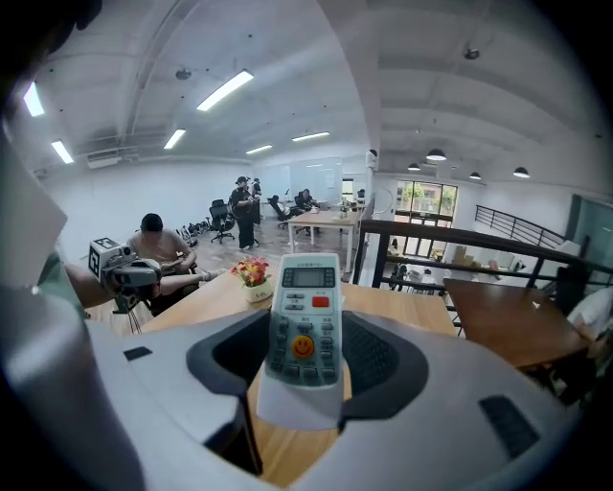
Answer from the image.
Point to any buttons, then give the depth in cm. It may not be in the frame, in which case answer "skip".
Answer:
(x=305, y=325), 9.1 cm
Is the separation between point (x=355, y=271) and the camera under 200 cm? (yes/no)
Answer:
Yes
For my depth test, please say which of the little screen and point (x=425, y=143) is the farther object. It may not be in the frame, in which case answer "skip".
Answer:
point (x=425, y=143)
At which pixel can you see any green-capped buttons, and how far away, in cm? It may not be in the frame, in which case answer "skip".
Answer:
skip
